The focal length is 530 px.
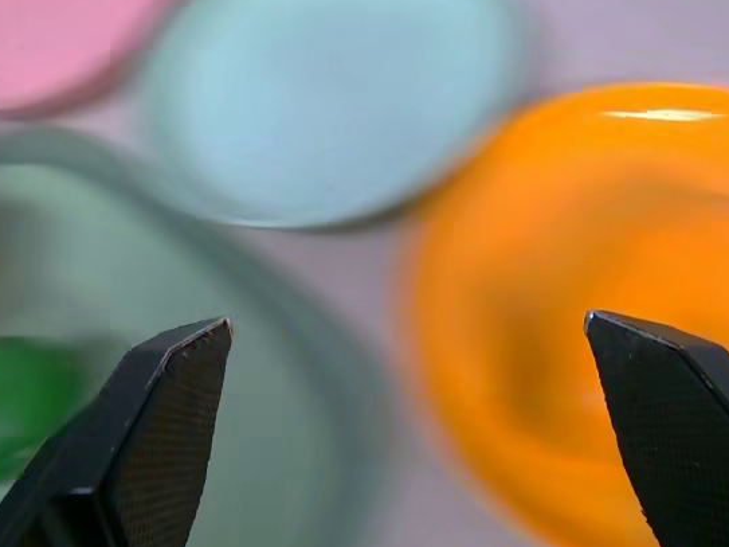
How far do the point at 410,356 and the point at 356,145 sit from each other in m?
0.101

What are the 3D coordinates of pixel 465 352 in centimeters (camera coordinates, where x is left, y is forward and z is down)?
(-3.6, 19.0, 2.9)

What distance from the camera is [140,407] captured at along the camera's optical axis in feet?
0.211

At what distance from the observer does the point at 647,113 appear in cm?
21.3

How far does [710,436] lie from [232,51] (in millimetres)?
282

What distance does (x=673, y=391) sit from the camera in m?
0.075

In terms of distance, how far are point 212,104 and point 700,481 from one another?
0.861 feet

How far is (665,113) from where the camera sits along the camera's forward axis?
0.693 ft

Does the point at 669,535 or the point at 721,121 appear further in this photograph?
the point at 721,121

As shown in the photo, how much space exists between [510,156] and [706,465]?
0.166 metres

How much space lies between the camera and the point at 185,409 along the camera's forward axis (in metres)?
0.078

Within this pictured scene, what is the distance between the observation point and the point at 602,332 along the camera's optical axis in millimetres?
97

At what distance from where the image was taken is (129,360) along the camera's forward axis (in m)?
0.074

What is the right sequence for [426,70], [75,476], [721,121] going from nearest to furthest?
[75,476], [721,121], [426,70]

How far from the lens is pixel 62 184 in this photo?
269 millimetres

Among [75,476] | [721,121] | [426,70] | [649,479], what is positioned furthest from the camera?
[426,70]

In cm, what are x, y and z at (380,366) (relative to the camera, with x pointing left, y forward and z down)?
(-0.6, 20.5, 3.6)

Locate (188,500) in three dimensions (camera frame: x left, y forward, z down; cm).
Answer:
(2.6, 7.8, 3.4)

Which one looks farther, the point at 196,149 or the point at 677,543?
the point at 196,149

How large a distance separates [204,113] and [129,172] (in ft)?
0.157

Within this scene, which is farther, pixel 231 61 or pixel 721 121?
pixel 231 61

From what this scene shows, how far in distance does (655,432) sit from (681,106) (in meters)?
0.178

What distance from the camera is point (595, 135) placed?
8.47 inches
